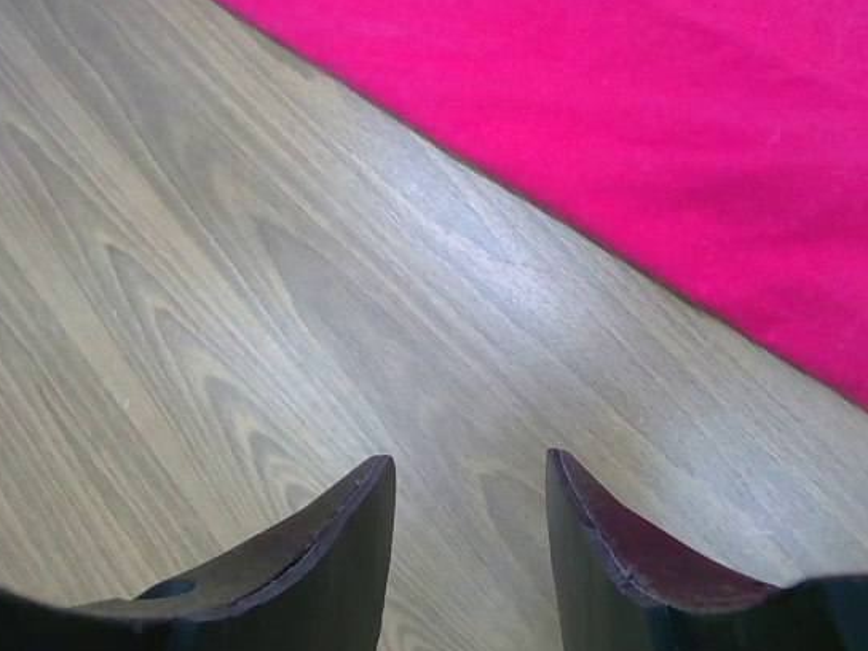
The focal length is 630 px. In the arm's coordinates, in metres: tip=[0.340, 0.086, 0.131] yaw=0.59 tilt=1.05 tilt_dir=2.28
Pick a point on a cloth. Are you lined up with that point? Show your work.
Cloth: at (785, 153)
Spot straight below the gripper: (532, 474)
Error right in the image ~ 0.100 m
Error up in the image ~ 0.115 m
Image right, in the arm's axes = (cos(yaw), sin(yaw)) = (cos(0.59), sin(0.59)) = (0.831, 0.556)
Image up, in the arm's axes = (-sin(yaw), cos(yaw)) = (-0.556, 0.831)
Move = error right * image right + error up * image up = 0.100 * (0.831, 0.556) + 0.115 * (-0.556, 0.831) = (0.019, 0.151) m
New position = tip + move = (0.340, 0.086) + (0.019, 0.151) = (0.359, 0.237) m
Distance to move = sqrt(0.019**2 + 0.151**2) = 0.152 m
Lined up (within 0.02 m)? 0.152 >= 0.02, so no
